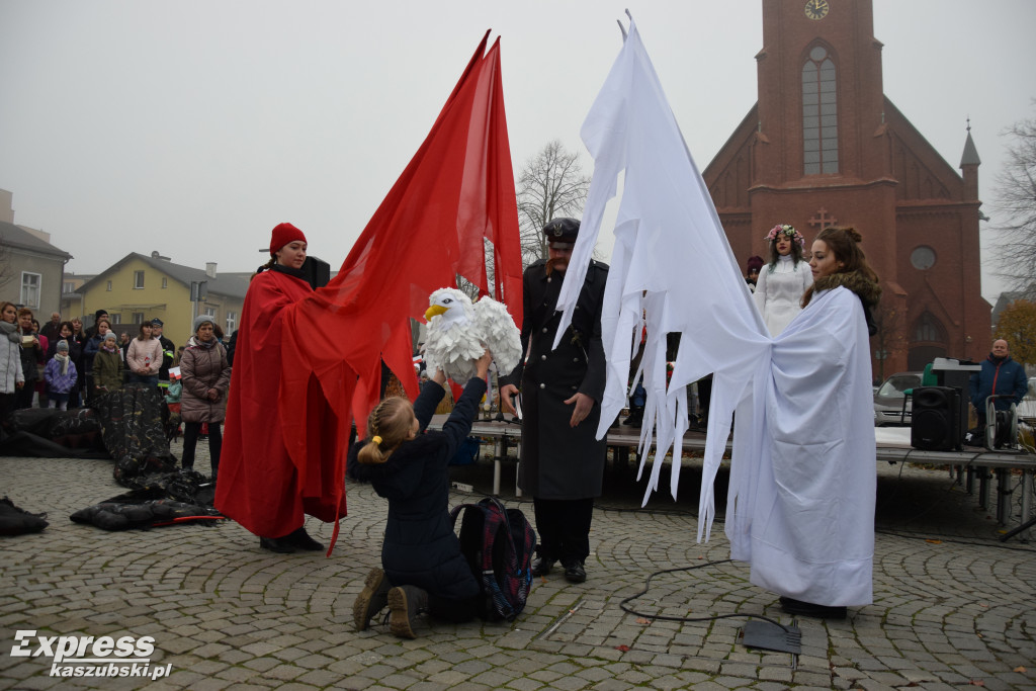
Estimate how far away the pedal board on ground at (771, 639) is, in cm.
334.4
